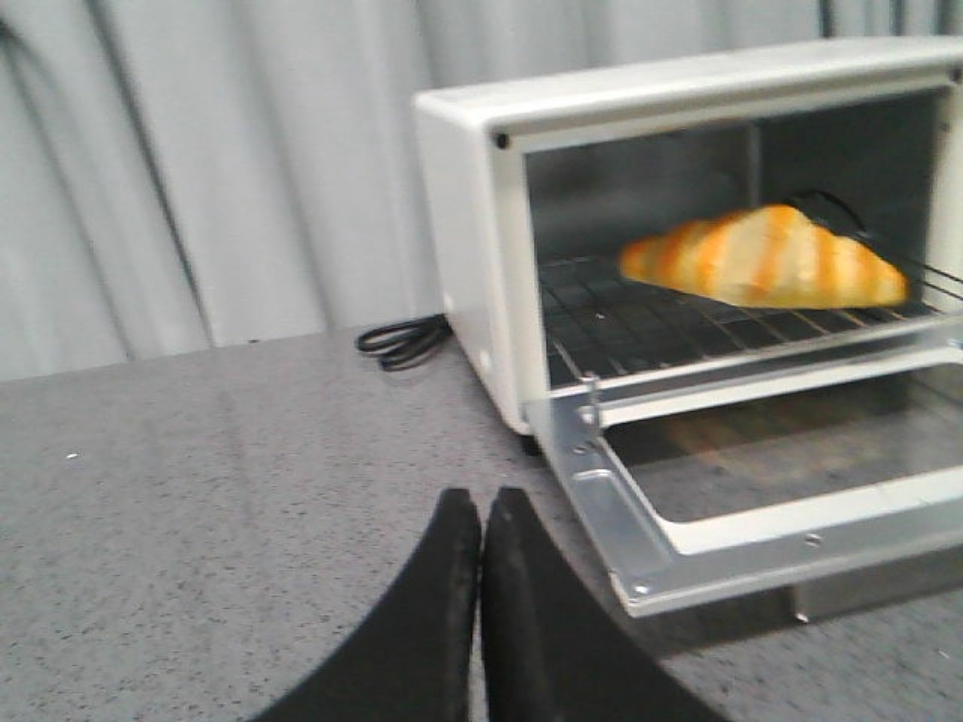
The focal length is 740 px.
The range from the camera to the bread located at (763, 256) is 41.5 cm.
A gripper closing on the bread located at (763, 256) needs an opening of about 5.8 cm.
